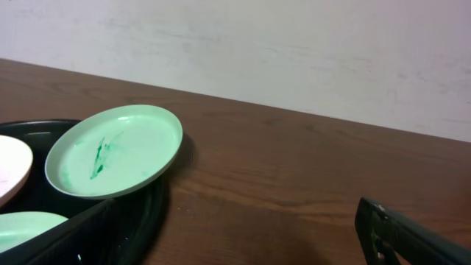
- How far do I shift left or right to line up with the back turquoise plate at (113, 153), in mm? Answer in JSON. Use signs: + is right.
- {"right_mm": -178}
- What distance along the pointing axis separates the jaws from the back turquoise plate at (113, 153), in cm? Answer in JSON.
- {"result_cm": 23.2}
